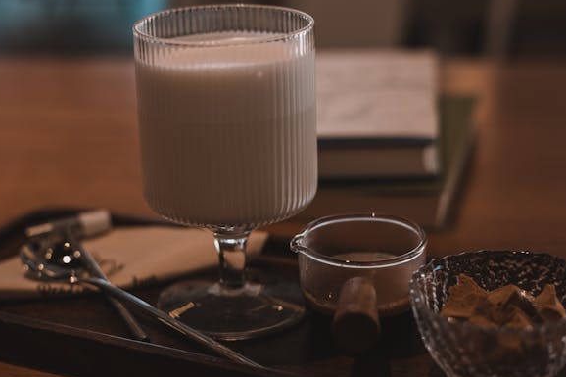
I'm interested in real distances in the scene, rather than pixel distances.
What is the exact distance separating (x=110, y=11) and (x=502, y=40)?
155cm

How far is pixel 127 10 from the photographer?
10.7ft

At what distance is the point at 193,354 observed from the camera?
1.54 feet

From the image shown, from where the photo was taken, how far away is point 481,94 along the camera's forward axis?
99cm

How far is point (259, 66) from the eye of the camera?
0.47 m

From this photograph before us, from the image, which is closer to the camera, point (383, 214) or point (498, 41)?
point (383, 214)

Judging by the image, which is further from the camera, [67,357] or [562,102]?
[562,102]

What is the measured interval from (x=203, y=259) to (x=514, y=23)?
201 cm

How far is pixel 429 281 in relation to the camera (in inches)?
18.8

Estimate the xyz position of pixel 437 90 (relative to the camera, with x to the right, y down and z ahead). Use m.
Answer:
(0.14, -0.09, 0.87)

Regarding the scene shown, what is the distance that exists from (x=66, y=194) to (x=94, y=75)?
0.35m

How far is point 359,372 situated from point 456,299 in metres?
0.06

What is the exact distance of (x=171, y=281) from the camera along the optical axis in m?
0.59

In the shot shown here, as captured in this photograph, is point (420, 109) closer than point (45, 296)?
No

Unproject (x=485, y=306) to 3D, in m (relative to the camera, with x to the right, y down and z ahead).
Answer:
(0.10, 0.06, 0.45)

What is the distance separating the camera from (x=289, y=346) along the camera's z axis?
0.50 meters

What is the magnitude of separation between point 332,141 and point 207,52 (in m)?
0.21

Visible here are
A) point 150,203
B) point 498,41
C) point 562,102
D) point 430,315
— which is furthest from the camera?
point 498,41

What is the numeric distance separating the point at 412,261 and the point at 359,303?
6 centimetres

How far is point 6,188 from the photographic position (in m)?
0.78

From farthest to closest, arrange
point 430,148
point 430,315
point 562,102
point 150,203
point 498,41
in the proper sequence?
1. point 498,41
2. point 562,102
3. point 430,148
4. point 150,203
5. point 430,315

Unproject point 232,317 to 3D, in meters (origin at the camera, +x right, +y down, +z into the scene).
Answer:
(-0.03, 0.07, 0.53)

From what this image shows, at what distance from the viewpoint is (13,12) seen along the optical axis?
328 centimetres
